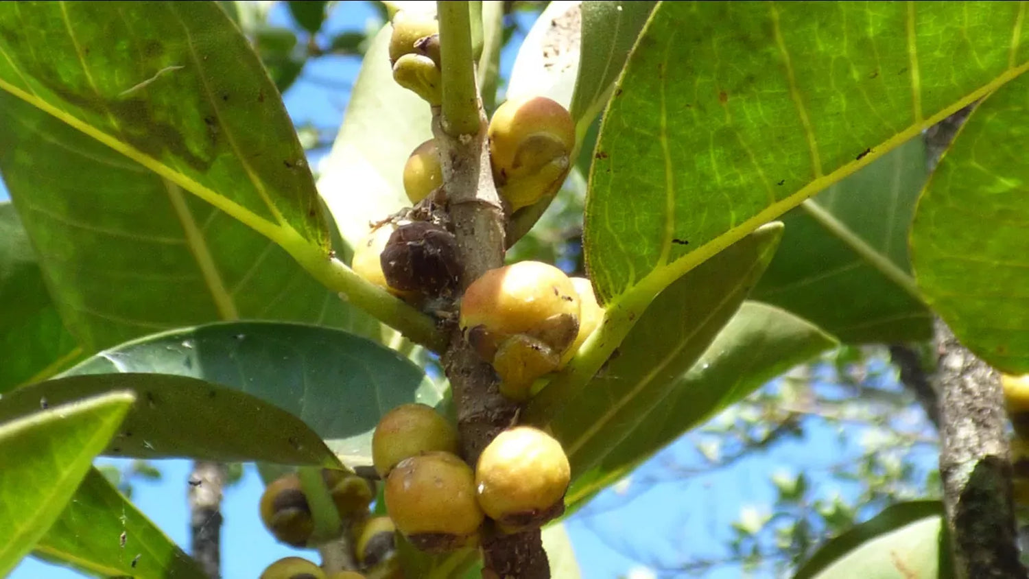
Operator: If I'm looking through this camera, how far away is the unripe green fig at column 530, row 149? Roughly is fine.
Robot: roughly 23 cm
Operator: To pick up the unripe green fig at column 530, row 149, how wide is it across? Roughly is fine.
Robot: roughly 1 cm
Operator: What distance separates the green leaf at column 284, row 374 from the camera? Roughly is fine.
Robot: roughly 26 cm
